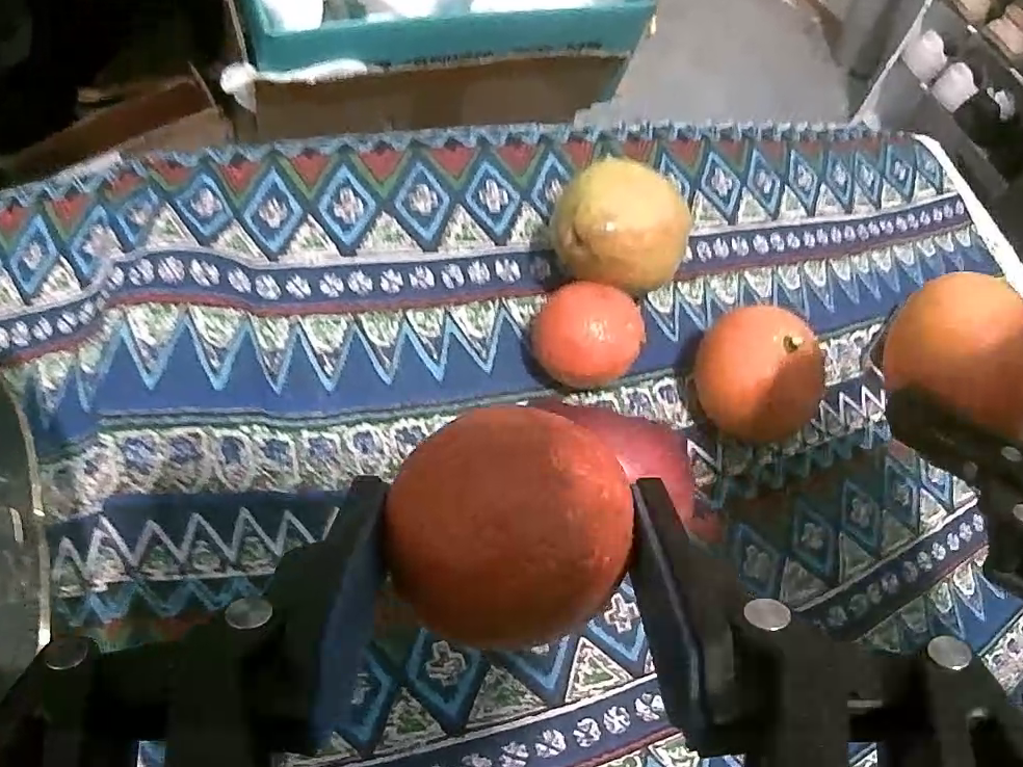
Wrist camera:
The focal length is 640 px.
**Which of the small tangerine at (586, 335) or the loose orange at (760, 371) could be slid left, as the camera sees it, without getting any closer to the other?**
the small tangerine

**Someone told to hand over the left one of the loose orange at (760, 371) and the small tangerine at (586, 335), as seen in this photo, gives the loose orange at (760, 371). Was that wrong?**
yes

